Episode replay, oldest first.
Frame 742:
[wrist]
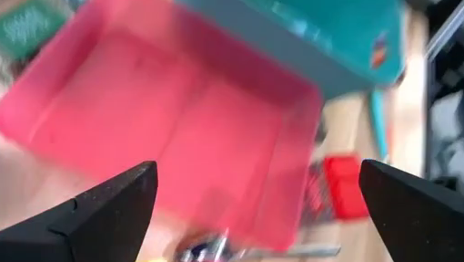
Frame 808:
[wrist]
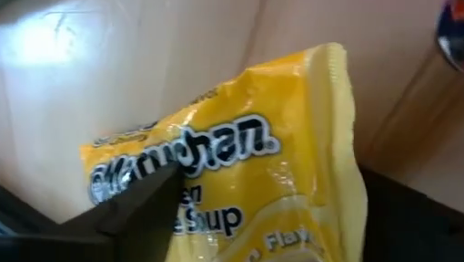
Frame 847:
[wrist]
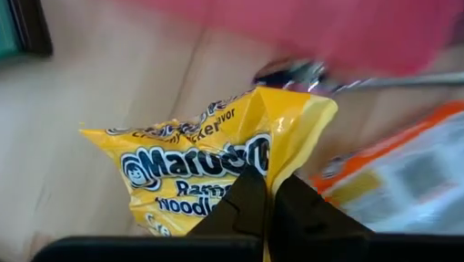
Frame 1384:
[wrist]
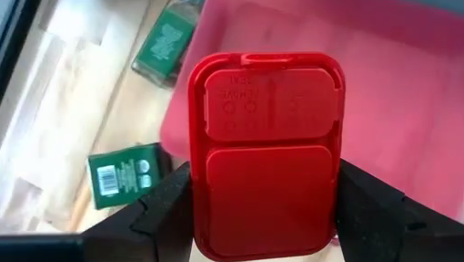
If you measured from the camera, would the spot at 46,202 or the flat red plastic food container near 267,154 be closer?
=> the flat red plastic food container near 267,154
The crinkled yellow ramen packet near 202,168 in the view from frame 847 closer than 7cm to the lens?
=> no
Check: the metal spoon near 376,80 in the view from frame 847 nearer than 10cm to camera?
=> no
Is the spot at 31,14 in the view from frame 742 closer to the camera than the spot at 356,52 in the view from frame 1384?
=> yes
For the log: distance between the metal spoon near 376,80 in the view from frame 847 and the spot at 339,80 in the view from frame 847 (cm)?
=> approx. 2.8cm
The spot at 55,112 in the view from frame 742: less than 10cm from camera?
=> no
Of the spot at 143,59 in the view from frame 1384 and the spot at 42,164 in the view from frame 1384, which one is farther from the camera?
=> the spot at 42,164 in the view from frame 1384
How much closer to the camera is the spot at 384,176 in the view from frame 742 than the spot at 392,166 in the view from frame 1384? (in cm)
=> 20.5cm
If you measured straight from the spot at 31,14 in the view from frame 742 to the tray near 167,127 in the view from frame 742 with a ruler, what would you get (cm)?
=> approx. 15.8cm
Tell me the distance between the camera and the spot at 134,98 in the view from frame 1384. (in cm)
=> approx. 33.7cm
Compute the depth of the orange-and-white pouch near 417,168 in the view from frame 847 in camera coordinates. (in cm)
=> approx. 19.0cm
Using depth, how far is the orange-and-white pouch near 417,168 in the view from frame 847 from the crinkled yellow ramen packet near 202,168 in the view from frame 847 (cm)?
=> approx. 15.2cm
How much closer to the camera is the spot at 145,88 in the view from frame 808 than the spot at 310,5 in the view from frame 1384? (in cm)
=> 16.5cm
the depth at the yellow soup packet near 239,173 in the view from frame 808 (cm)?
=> approx. 8.5cm
